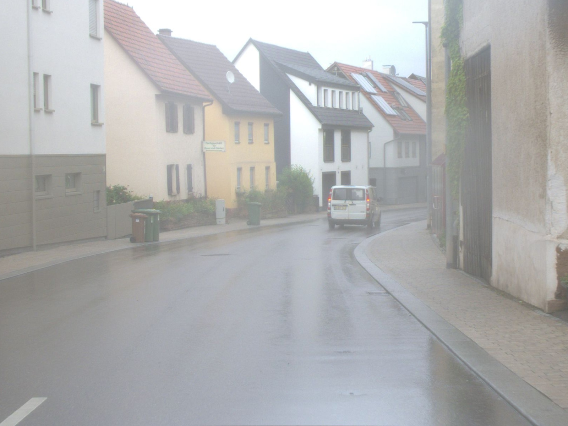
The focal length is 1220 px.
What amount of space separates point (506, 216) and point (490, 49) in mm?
3060

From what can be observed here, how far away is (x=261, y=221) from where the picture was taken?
187ft

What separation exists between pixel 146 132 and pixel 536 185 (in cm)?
3586

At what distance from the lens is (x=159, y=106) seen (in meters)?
50.5

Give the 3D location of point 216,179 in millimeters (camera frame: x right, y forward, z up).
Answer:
(-3237, 58039, 1591)

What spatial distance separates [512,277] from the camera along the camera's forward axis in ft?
59.8

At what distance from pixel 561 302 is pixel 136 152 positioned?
3757cm

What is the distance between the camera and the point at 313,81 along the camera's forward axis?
7934cm

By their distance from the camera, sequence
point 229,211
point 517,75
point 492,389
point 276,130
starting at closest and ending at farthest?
point 492,389 → point 517,75 → point 229,211 → point 276,130

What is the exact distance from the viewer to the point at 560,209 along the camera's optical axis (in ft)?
48.1

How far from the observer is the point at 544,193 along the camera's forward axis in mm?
15517

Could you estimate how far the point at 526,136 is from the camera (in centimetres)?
1682

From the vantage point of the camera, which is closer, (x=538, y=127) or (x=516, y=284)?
(x=538, y=127)

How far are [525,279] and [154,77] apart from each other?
35.2 meters

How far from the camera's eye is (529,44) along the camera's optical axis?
16427 mm

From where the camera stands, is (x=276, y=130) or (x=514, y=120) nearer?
(x=514, y=120)

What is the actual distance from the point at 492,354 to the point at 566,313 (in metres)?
3.18

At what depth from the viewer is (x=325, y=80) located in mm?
79116

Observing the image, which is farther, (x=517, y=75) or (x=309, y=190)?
(x=309, y=190)

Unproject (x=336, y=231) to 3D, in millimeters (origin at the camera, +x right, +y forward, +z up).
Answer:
(2152, 50289, -757)

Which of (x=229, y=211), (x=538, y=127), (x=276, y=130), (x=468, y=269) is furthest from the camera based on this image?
(x=276, y=130)

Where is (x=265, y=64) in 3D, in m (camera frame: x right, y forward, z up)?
(-1.24, 79.46, 9.65)

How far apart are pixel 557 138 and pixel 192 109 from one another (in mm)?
40435
